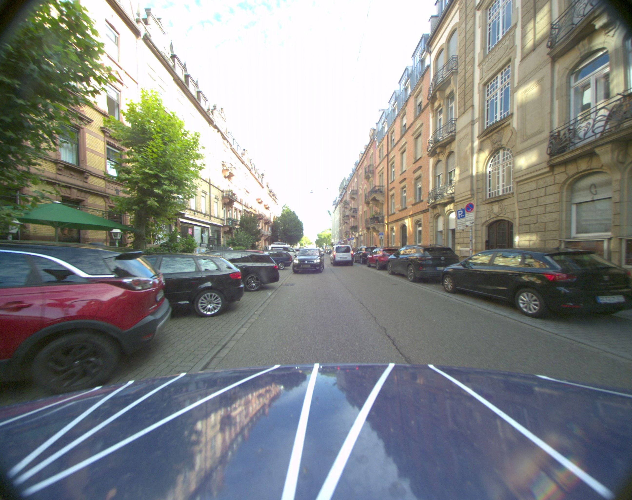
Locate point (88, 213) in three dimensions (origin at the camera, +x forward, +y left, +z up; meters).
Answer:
(11.68, 12.01, 2.05)

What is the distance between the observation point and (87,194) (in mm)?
11576

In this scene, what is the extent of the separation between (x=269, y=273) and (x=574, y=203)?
1041 cm

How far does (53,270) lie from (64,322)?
543 mm

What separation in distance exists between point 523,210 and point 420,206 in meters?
8.56

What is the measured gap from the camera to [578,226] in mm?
7171

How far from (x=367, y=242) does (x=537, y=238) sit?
88.3ft

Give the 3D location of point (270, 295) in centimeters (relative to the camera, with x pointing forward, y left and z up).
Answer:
(821, 174, -159)

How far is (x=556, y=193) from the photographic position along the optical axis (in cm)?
744

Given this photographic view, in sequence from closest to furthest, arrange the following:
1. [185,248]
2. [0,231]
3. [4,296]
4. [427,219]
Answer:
[4,296], [0,231], [185,248], [427,219]

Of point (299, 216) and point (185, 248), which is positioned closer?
point (185, 248)

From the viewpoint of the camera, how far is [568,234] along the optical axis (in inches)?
286

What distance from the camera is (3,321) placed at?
6.77ft

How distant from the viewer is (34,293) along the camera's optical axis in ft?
7.15

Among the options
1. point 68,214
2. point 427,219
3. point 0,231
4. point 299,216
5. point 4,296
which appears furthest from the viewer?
point 299,216

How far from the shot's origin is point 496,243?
10.3 m

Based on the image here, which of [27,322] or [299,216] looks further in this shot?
[299,216]

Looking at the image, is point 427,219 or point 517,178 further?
point 427,219

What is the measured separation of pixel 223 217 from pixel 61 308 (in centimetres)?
2855

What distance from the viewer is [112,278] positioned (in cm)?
256

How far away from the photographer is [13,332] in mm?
2058

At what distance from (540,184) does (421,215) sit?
29.4 feet

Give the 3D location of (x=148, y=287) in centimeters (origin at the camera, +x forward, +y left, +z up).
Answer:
(305, 232, -48)
